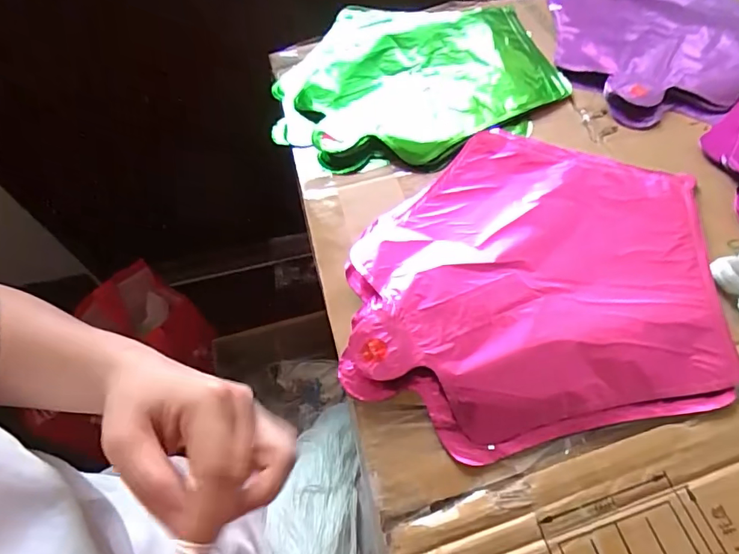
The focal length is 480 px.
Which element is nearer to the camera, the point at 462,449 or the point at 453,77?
the point at 462,449

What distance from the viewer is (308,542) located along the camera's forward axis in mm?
395

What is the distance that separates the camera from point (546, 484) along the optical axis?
9.77 inches

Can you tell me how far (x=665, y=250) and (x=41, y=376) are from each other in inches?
16.56

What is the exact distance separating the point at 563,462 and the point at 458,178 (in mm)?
218

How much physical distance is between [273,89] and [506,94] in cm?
23.5

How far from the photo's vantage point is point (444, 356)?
0.935ft

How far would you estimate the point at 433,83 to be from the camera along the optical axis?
17.90 inches

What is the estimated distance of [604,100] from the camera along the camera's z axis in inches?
16.53

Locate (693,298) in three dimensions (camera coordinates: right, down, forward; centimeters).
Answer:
(20.7, 1.4, 28.7)

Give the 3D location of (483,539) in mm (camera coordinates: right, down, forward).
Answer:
(58, 134, 240)

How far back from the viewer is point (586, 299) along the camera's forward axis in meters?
0.29

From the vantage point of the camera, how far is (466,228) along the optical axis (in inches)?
13.47

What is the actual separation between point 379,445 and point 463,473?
0.05 m

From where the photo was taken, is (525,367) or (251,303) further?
(251,303)

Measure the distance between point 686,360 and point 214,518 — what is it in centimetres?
26.9

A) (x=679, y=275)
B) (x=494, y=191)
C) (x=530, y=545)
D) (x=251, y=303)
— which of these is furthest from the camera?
(x=251, y=303)

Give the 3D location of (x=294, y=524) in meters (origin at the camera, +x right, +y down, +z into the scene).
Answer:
(-0.061, 0.204, 0.405)

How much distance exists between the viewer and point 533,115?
41.6 centimetres

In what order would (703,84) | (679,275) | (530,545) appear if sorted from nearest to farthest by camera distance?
(530,545), (679,275), (703,84)

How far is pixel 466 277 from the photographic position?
1.032 feet

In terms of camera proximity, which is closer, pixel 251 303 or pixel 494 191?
pixel 494 191

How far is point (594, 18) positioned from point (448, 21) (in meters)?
0.16
